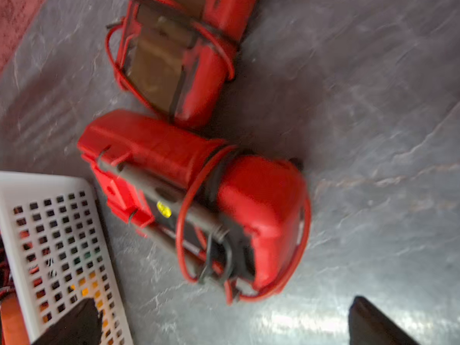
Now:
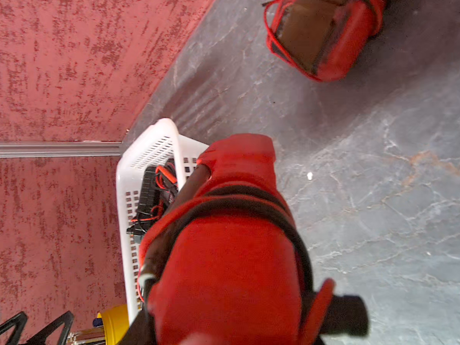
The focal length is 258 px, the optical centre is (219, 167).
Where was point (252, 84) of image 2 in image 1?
[107, 102]
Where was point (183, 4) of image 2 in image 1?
out of view
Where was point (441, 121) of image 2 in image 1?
hidden
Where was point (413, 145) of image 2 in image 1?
hidden
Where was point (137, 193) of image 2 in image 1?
out of view
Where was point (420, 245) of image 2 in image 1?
hidden
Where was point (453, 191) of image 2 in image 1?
hidden
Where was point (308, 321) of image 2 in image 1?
on the gripper
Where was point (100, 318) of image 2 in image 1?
out of view
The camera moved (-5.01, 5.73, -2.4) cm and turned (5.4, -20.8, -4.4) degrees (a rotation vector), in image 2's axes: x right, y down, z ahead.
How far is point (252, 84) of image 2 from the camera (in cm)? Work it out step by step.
In image 1: (107, 102)
Lens distortion: small, but non-square pixels can throw off triangulation
Depth by eye ≈ 33.2 cm
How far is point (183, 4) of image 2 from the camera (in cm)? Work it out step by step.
In image 1: out of view, so can't triangulate
Depth by eye ≈ 42.0 cm
